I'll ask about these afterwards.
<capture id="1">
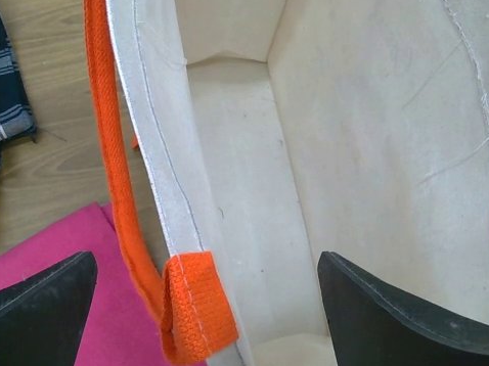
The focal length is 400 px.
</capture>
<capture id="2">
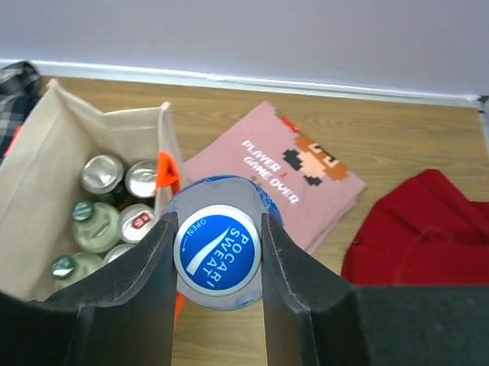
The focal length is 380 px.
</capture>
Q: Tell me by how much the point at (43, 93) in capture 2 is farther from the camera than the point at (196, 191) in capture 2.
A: 21.9 inches farther.
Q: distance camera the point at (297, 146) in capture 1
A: It's about 16.5 inches away.
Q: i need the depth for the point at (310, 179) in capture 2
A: Somewhere near 25.0 inches.
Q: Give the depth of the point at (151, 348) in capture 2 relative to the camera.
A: The camera is 3.6 inches from the point at (151, 348) in capture 2.
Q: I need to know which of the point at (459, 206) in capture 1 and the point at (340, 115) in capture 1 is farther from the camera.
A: The point at (340, 115) in capture 1 is the farther one.
